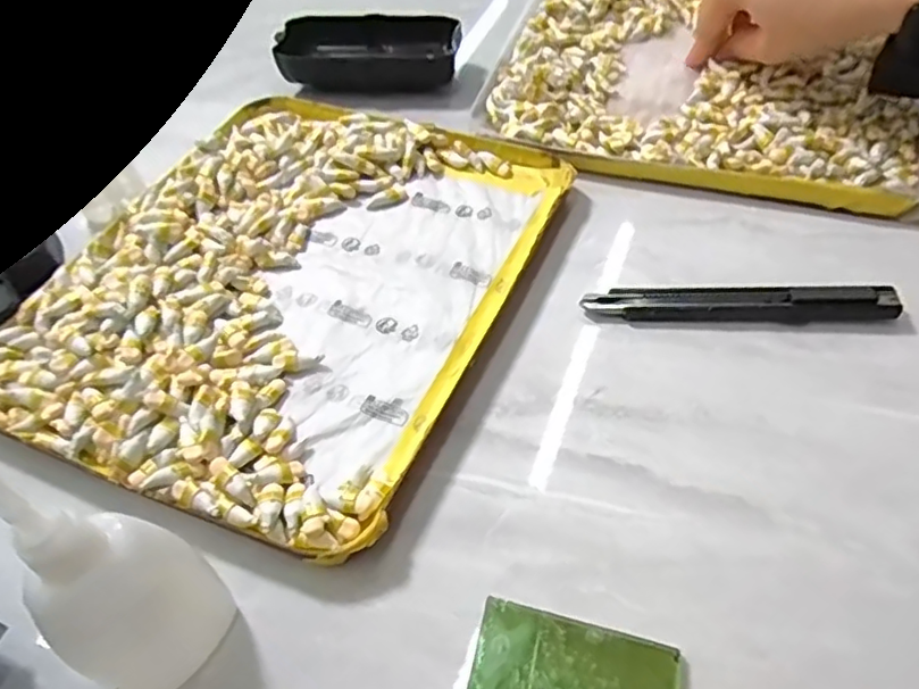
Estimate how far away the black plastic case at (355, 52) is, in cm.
41.3
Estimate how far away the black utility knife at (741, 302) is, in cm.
29.0
